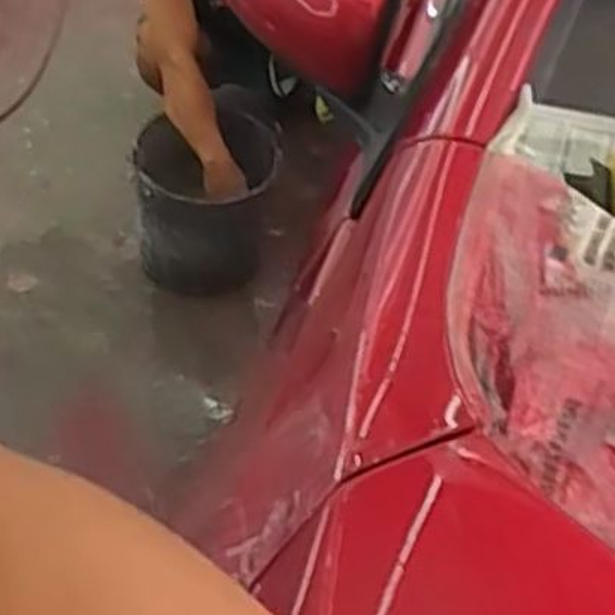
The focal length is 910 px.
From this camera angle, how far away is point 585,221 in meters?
0.538

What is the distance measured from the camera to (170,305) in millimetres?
1912

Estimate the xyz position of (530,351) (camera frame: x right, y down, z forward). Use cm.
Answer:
(12.7, 2.3, 55.2)

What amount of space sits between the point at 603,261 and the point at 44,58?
7.061ft

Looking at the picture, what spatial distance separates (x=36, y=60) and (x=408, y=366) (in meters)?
2.051

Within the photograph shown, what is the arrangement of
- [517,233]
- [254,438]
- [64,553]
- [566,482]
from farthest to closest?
[254,438]
[517,233]
[566,482]
[64,553]

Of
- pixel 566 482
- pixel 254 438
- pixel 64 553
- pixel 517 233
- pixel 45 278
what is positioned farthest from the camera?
pixel 45 278

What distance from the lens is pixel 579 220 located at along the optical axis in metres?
0.541

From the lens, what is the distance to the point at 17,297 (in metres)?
1.934

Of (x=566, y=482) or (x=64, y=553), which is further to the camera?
(x=566, y=482)

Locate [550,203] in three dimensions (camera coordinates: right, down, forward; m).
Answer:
(0.143, -0.064, 0.559)

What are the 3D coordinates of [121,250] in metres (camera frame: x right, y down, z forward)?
(-0.423, -0.132, 2.031)

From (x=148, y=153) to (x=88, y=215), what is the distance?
1.057 ft

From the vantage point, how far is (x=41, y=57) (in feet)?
7.789

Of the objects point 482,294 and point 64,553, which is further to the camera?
point 482,294

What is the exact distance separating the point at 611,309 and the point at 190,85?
4.908 ft

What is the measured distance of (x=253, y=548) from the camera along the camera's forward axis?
0.550 meters

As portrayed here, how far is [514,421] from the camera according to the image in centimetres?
54.4

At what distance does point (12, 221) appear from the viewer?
2.159 metres

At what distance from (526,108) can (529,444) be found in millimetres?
217

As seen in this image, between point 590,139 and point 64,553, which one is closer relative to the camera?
point 64,553

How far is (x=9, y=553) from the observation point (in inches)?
14.22

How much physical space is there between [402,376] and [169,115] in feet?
4.774
